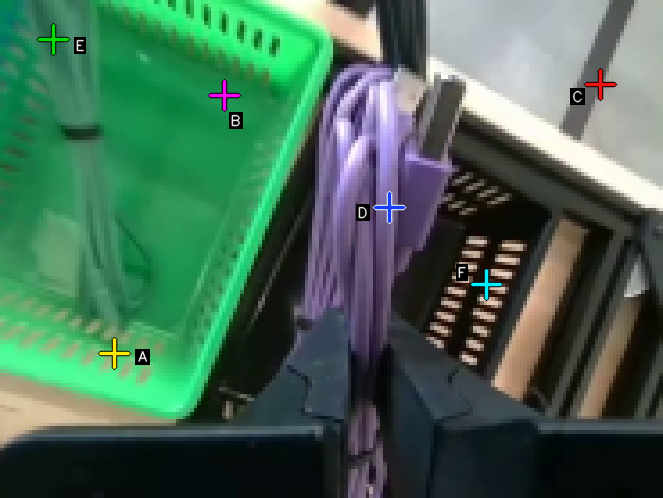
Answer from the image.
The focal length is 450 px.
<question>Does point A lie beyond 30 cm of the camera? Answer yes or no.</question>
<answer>no</answer>
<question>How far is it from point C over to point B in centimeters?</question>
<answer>146.6 cm or so.</answer>
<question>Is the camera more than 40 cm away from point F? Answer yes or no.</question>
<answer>no</answer>
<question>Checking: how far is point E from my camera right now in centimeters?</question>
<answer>It's 14.5 cm away.</answer>
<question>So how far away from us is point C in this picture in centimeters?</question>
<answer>Roughly 133.2 cm from the viewpoint.</answer>
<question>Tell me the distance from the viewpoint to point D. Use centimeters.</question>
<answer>Looks like 8.0 cm.</answer>
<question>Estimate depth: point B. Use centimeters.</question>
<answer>About 20.7 cm.</answer>
